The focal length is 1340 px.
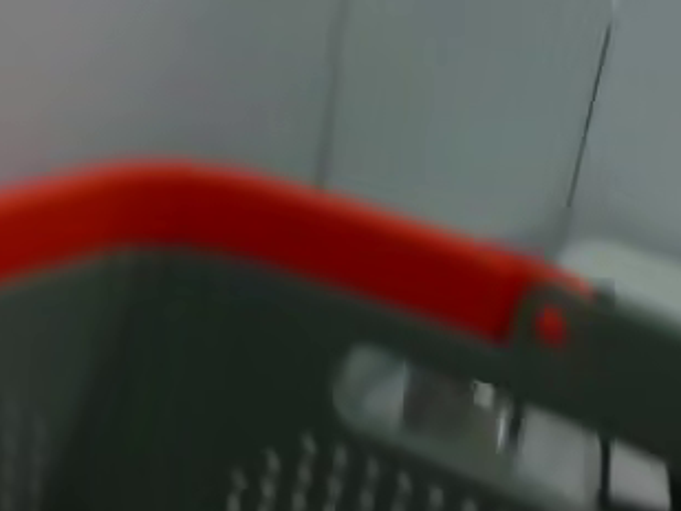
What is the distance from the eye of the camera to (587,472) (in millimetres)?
588

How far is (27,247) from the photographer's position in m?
0.351

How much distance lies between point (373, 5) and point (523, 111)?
0.784ft

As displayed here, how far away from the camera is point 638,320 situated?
1.102ft

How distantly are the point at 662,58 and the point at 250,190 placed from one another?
55.2 cm

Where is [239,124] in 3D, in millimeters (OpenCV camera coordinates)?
(-37, -47, 483)

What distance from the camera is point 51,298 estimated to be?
14.33 inches

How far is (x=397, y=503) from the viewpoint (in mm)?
386

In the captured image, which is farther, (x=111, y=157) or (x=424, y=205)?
(x=424, y=205)

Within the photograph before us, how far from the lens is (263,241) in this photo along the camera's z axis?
0.380 m

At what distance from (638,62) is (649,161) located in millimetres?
67

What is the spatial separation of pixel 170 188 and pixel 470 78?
0.326 meters

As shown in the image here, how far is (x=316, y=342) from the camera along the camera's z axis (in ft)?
1.255

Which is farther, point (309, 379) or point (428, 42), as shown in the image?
point (428, 42)

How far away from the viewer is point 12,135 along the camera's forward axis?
377mm

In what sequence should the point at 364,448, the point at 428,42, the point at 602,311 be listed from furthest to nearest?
the point at 428,42 > the point at 364,448 > the point at 602,311

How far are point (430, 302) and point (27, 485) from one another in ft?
0.412

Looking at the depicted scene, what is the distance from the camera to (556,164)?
0.867m

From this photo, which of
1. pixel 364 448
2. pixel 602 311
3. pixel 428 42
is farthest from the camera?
pixel 428 42

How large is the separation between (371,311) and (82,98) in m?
0.109

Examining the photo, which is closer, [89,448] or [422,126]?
[89,448]

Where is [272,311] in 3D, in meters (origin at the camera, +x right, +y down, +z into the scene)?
(-0.020, 0.016, 0.384)

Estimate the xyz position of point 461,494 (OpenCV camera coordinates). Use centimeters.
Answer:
(3.3, 6.6, 37.5)
